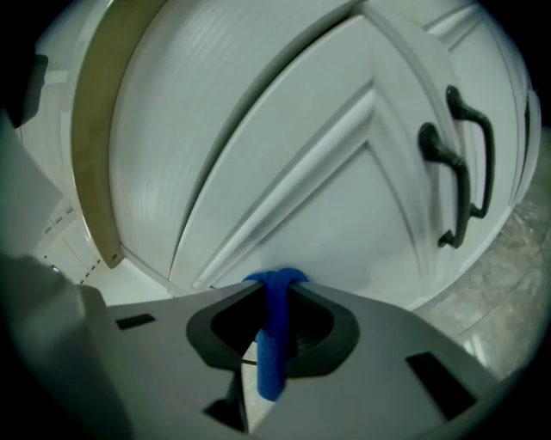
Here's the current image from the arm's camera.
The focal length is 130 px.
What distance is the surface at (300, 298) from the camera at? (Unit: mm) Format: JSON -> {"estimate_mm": 77}
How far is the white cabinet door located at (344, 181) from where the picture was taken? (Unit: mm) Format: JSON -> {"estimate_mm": 63}
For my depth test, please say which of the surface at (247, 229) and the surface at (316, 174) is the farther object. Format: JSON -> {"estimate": "surface at (247, 229)"}
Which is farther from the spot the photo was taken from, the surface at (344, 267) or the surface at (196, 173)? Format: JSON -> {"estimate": "surface at (344, 267)"}
